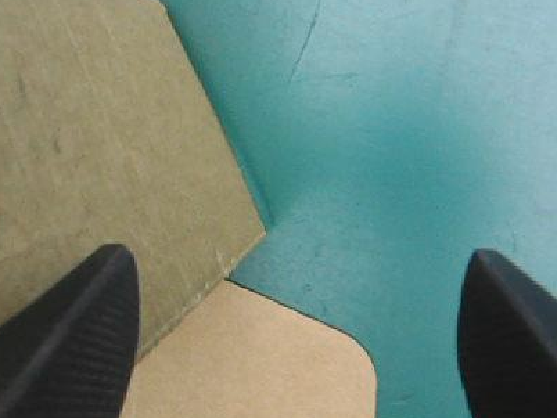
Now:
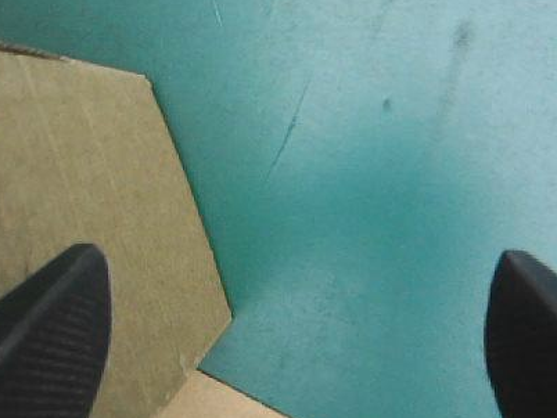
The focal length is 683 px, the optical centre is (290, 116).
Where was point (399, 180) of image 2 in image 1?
[422, 68]
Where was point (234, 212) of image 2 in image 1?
[262, 110]
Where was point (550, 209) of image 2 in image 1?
out of view
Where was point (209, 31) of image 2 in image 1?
out of view
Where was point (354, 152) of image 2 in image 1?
[375, 44]
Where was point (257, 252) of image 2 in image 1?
[285, 147]
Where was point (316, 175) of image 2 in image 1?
[340, 68]
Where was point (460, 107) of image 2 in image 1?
out of view
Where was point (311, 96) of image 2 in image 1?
out of view
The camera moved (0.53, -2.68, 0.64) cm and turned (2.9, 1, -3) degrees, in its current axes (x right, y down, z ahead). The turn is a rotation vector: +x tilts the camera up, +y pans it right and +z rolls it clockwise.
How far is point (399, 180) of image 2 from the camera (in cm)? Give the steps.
In image 1: (422, 68)
Lens distortion: small
Without the rotation = (422, 68) rotated by (-2.9, -1, 3) degrees = (411, 109)
Disparity in y = 109 - 180 = -71 px
Pixels from centre = 109 - 116 = -7 px
Depth = (focal length * move down - pixels from centre * move ahead) / disparity = (683 * (-2.68) - (-7) * 0.64) / (-71) = (-1830.44 - (-4.48)) / (-71) = -1825.96 / (-71) = 25.7 cm
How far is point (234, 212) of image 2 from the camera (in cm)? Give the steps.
In image 1: (262, 110)
Lens distortion: small
Without the rotation = (262, 110) rotated by (-2.9, -1, 3) degrees = (249, 143)
Disparity in y = 143 - 212 = -69 px
Pixels from centre = 143 - 116 = 27 px
Depth = (focal length * move down - pixels from centre * move ahead) / disparity = (683 * (-2.68) - 27 * 0.64) / (-69) = (-1830.44 - 17.28) / (-69) = -1847.72 / (-69) = 26.8 cm
